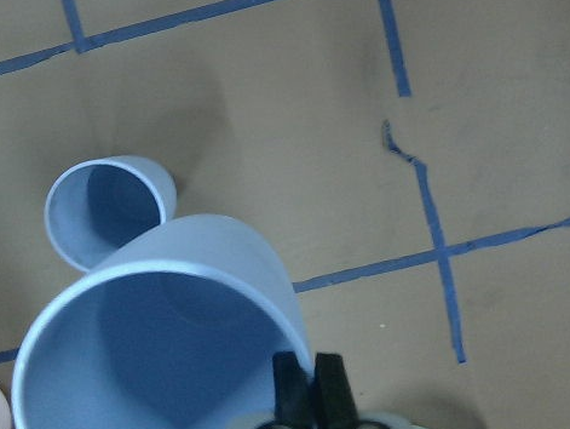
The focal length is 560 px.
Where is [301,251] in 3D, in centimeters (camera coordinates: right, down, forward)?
(1.4, 3.1, 47.4)

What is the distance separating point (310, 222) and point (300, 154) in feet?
0.189

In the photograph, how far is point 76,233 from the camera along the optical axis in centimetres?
39.7

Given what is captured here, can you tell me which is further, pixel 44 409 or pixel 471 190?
pixel 471 190

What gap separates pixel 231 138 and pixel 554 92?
260mm

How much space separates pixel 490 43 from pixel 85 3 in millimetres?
320

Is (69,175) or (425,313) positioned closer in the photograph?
(69,175)

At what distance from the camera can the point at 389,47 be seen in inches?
17.17

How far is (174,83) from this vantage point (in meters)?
0.442

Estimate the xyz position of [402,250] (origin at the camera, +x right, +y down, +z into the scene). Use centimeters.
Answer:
(9.8, 3.0, 47.4)

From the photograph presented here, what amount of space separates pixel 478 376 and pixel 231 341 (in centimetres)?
33.7

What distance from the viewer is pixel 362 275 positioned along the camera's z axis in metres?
0.479

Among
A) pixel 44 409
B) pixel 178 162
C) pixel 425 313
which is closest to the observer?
pixel 44 409

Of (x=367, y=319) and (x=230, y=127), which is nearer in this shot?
(x=230, y=127)

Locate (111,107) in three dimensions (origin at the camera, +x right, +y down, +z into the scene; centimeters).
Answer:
(-14.0, -8.7, 44.6)

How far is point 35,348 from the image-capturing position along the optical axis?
158 mm

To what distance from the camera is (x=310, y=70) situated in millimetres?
440

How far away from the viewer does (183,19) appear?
43.1 centimetres

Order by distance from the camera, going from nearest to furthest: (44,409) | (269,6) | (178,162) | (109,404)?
(44,409), (109,404), (269,6), (178,162)

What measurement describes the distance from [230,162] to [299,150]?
0.188 ft

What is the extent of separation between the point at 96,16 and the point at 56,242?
185 millimetres

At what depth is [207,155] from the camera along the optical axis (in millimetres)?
455

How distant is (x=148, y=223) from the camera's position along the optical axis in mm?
466
